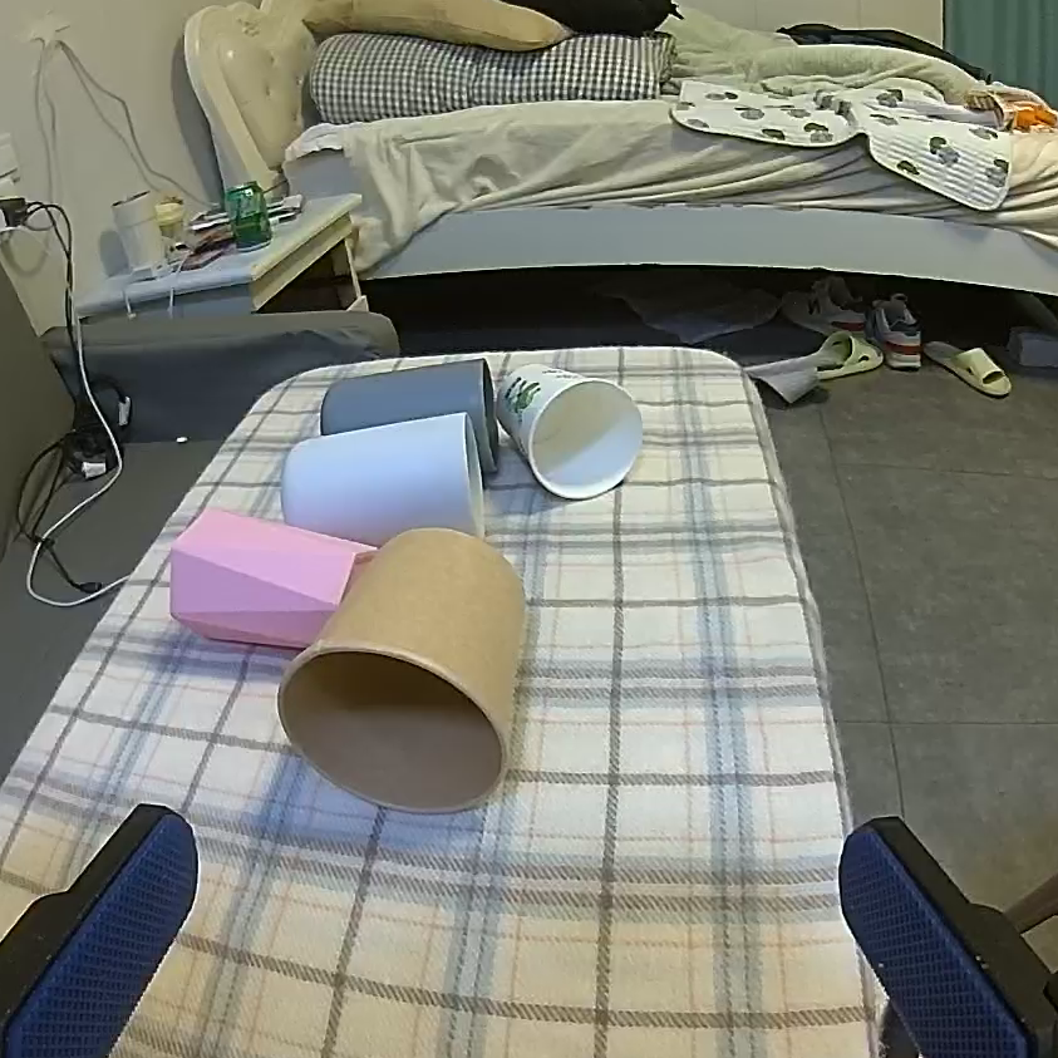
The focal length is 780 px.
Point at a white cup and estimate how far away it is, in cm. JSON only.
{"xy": [385, 491], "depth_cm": 38.6}
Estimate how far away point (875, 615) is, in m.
1.04
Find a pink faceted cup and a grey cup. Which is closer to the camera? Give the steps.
Pink faceted cup: at (260, 585), depth ≈ 34.7 cm
Grey cup: at (404, 397), depth ≈ 44.0 cm
Compare the depths: 34.7 < 44.0
Answer: pink faceted cup
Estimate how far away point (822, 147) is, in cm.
125.4
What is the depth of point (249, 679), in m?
0.37
